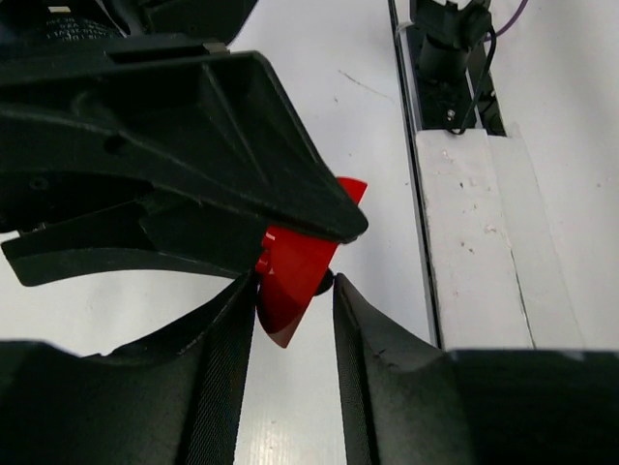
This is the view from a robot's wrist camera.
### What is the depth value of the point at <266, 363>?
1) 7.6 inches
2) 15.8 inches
2

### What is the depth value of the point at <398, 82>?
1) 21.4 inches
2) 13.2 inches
1

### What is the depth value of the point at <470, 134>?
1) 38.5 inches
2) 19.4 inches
2

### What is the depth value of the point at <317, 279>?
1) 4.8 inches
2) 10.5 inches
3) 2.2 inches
1

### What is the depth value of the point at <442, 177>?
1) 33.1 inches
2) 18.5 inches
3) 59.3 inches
2

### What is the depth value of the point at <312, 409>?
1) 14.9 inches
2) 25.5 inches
1

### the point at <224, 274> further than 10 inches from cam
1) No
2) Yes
1

